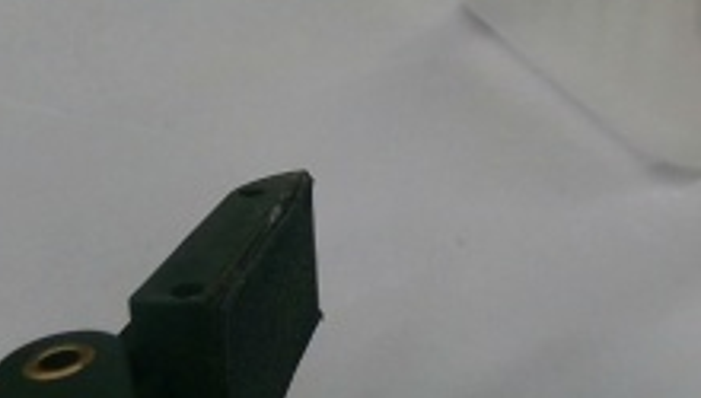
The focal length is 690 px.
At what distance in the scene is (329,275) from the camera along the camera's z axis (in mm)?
191

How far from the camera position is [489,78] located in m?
0.240

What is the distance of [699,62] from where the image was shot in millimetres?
164

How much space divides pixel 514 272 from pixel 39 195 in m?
0.141

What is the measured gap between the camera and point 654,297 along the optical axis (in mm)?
176

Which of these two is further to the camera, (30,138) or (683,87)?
(30,138)

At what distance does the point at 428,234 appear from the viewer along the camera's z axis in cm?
19.7

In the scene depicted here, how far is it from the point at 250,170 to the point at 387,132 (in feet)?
0.147

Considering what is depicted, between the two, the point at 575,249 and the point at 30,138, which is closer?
the point at 575,249

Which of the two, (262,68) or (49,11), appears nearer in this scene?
(262,68)

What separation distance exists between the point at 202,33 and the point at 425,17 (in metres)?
0.084

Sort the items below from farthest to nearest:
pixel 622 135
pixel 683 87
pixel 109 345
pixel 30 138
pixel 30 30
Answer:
1. pixel 30 30
2. pixel 30 138
3. pixel 622 135
4. pixel 683 87
5. pixel 109 345

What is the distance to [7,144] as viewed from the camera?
23.7 centimetres

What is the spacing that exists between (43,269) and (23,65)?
9.6 centimetres

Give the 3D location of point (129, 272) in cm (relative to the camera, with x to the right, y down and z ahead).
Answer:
(-5.8, 2.0, 19.9)

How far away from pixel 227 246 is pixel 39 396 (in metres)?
0.024

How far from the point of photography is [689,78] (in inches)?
6.68

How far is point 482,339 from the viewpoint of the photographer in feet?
0.569

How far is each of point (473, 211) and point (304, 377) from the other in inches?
2.66

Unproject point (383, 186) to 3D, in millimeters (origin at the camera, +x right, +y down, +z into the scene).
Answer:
(11, -4, 211)

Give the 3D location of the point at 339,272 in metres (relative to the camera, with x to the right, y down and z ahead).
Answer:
(-0.002, 0.020, 0.192)

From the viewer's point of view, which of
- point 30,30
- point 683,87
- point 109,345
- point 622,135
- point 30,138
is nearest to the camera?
point 109,345

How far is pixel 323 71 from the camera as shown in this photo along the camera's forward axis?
25.0 centimetres
